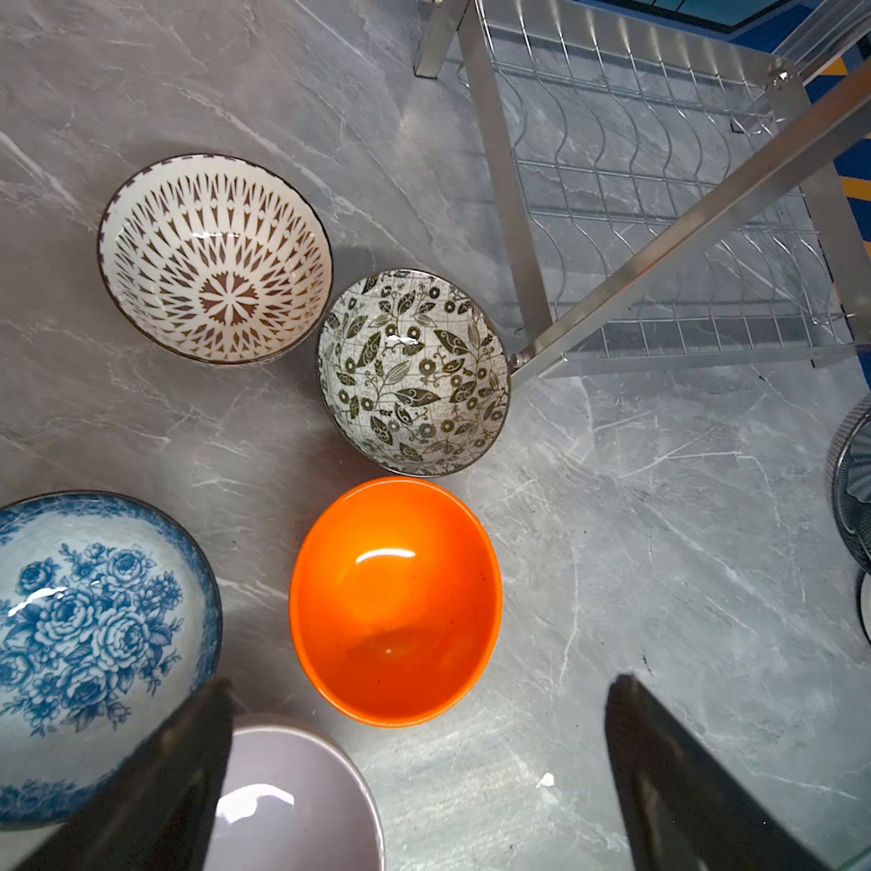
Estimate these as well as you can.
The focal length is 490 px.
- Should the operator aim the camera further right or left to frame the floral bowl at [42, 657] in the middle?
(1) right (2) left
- (2) left
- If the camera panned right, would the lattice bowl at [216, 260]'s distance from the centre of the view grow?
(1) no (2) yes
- (2) yes
